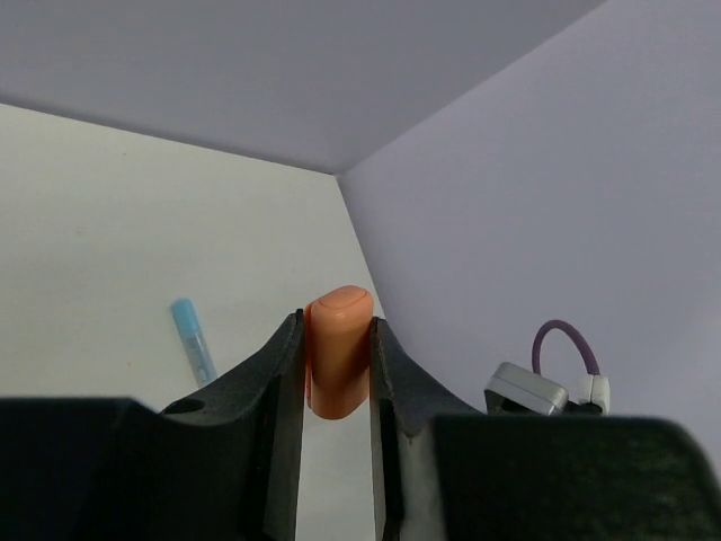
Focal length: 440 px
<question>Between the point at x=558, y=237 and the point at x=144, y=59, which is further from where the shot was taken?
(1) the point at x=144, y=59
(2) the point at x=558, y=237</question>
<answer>(2) the point at x=558, y=237</answer>
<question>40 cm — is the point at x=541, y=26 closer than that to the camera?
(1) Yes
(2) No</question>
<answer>(2) No</answer>
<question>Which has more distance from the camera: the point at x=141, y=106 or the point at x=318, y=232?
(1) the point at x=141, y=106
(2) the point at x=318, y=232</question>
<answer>(2) the point at x=318, y=232</answer>
